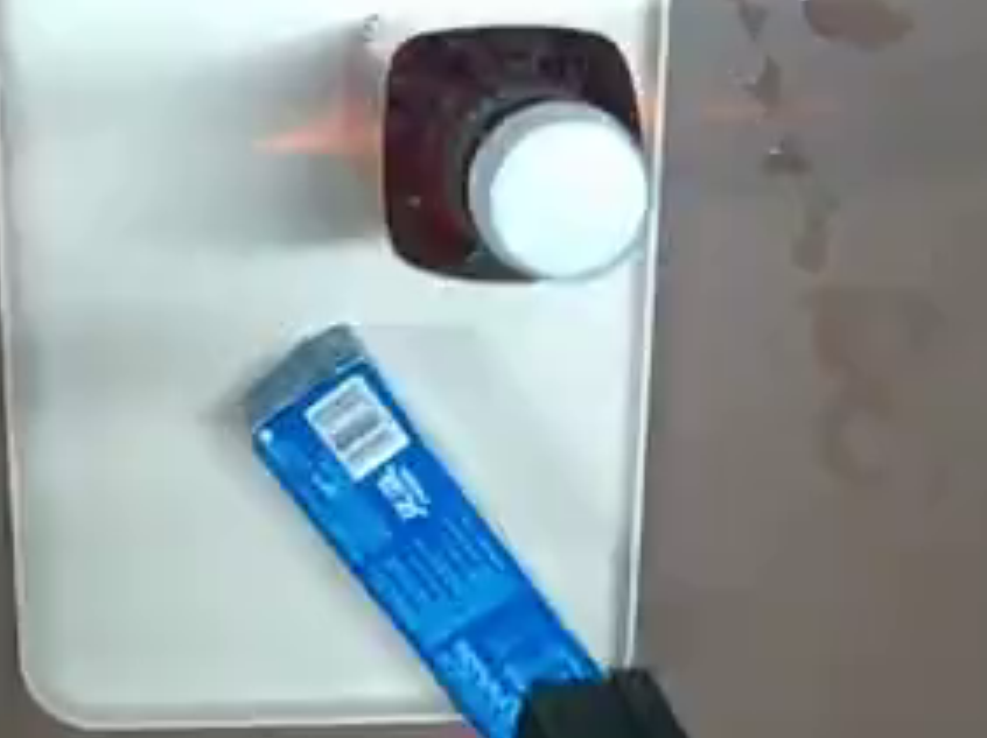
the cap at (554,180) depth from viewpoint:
0.30 m
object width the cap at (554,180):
0.04 m
